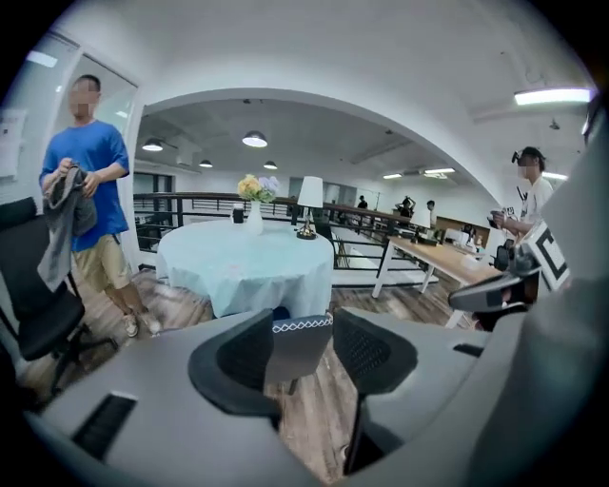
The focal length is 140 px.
The z-distance from the camera to point (324,170) is 5.50 meters.
From point (417,271) to point (402,306) it is 1.18 meters.
In this photo, of point (208,150) and point (258,239), the one closer to the camera is point (258,239).
A straight line from point (324,170) to point (258,239) would be 5.65 meters long.
Point (363,263) is at a depth of 2.43 meters.
